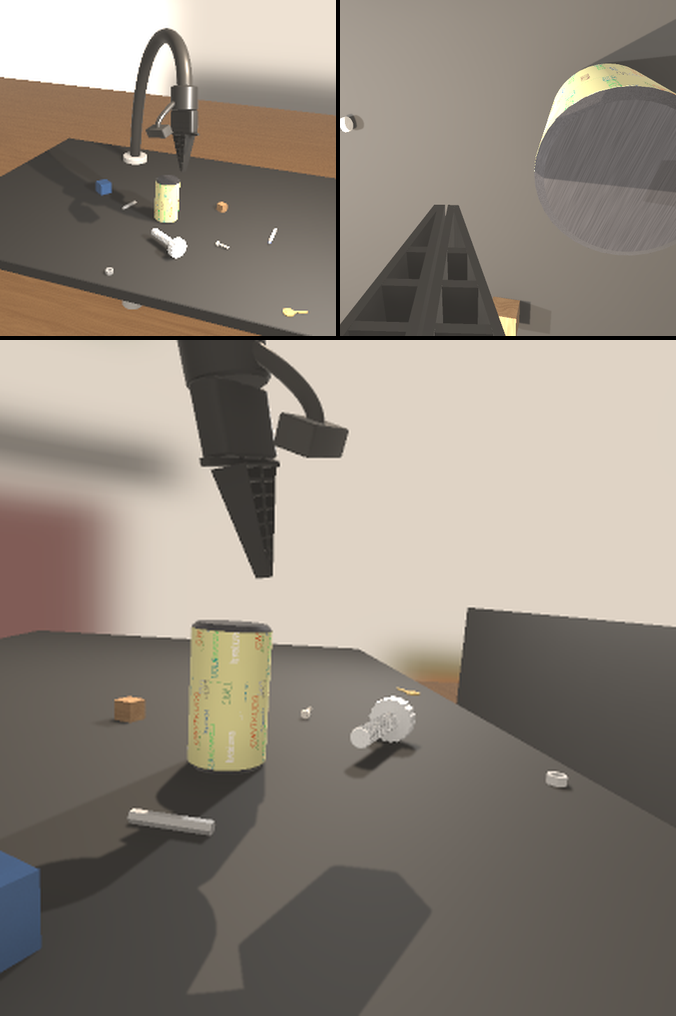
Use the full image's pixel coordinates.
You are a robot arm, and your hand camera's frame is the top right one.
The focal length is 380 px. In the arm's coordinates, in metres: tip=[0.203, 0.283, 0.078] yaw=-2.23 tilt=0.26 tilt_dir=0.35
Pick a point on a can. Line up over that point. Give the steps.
Can: pixel (620, 162)
Spot straight below the gripper: (519, 117)
Error right in the picture ≈ 0.052 m
Error up in the picture ≈ 0.011 m (measured in the arm's xy plane; from this camera angle, the point appears below the landing spot)
Picture right, in the arm's axes = (cos(yaw), sin(yaw)) = (cos(-2.23), sin(-2.23)) = (-0.612, -0.790)
Picture up, in the arm's axes = (-sin(yaw), cos(yaw)) = (0.790, -0.612)
Move = error right * picture right + error up * picture up = 0.052 * (-0.612, -0.790) + 0.011 * (0.790, -0.612) = (-0.023, -0.048) m
Target = tip + move = (0.203, 0.283) + (-0.023, -0.048) = (0.180, 0.235) m
Distance to move = sqrt((-0.023)^2 + (-0.048)^2) = 0.053 m
Already lined up (within 0.02 m)? 0.053 >= 0.02, so no
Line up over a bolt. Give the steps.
Bolt: pixel (341, 125)
Spot straight below the gripper: (519, 117)
Error right in the picture ≈ -0.133 m
Error up in the picture ≈ -0.012 m
Picture right, in the arm's axes = (cos(yaw), sin(yaw)) = (cos(-2.23), sin(-2.23)) = (-0.612, -0.790)
Picture up, in the arm's axes = (-sin(yaw), cos(yaw)) = (0.790, -0.612)
Move = error right * picture right + error up * picture up = -0.133 * (-0.612, -0.790) + (-0.012) * (0.790, -0.612) = (0.072, 0.112) m
Target = tip + move = (0.203, 0.283) + (0.072, 0.112) = (0.275, 0.395) m
Distance to move = sqrt(0.072^2 + 0.112^2) = 0.133 m
Already lined up (within 0.02 m)? 0.133 >= 0.02, so no
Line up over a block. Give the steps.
Block: pixel (508, 314)
Spot straight below the gripper: (519, 117)
Error right in the picture ≈ 0.001 m
Error up in the picture ≈ -0.152 m
Picture right, in the arm's axes = (cos(yaw), sin(yaw)) = (cos(-2.23), sin(-2.23)) = (-0.612, -0.790)
Picture up, in the arm's axes = (-sin(yaw), cos(yaw)) = (0.790, -0.612)
Move = error right * picture right + error up * picture up = 0.001 * (-0.612, -0.790) + (-0.152) * (0.790, -0.612) = (-0.121, 0.092) m
Target = tip + move = (0.203, 0.283) + (-0.121, 0.092) = (0.082, 0.375) m
Distance to move = sqrt((-0.121)^2 + 0.092^2) = 0.152 m
Already lined up (within 0.02 m)? 0.152 >= 0.02, so no
